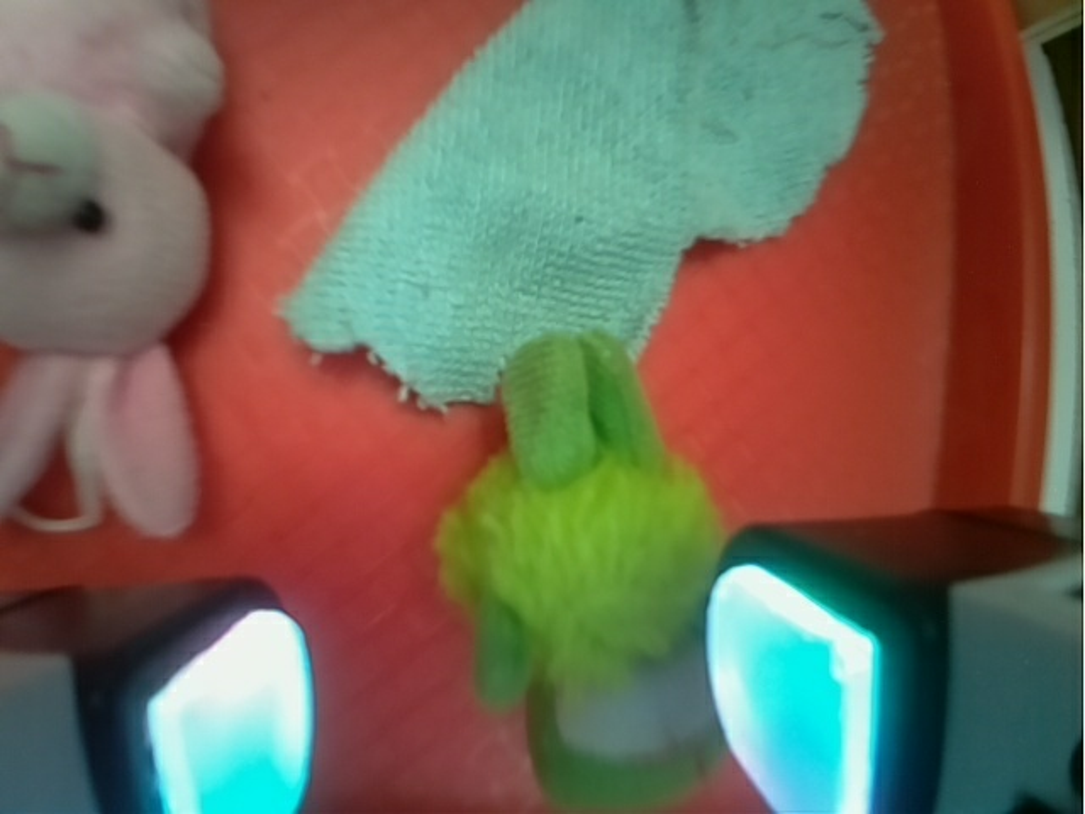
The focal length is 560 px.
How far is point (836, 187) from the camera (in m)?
0.118
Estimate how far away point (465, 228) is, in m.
0.095
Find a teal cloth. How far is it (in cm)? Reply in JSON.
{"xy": [595, 170], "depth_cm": 9.8}
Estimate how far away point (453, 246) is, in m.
0.095
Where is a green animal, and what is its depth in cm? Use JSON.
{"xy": [584, 584], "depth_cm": 7.6}
